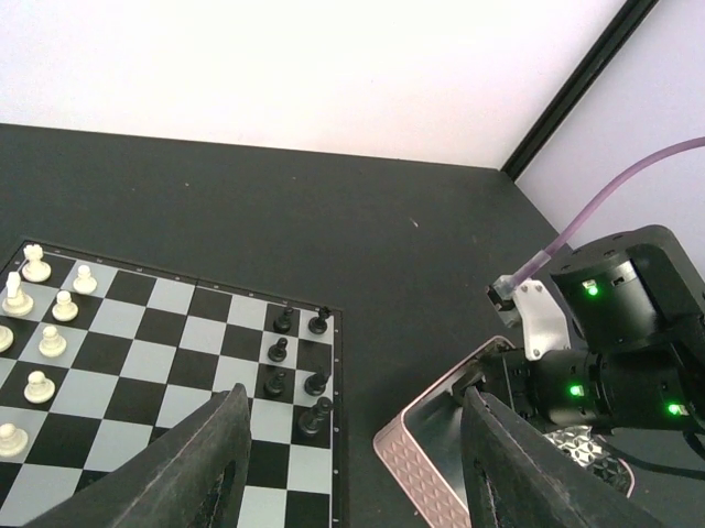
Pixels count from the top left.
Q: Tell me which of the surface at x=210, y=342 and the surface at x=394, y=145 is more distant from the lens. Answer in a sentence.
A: I'd go with the surface at x=394, y=145.
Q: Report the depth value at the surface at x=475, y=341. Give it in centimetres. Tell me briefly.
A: Approximately 48.8 cm.
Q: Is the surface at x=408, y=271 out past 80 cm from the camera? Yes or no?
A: No.
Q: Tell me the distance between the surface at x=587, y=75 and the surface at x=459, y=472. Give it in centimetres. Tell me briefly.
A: ~68.8 cm
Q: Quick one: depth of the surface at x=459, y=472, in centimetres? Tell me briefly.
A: About 36.9 cm.
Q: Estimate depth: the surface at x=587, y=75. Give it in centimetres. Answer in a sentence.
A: That's 72.6 cm.
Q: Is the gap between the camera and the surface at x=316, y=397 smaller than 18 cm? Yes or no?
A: No.
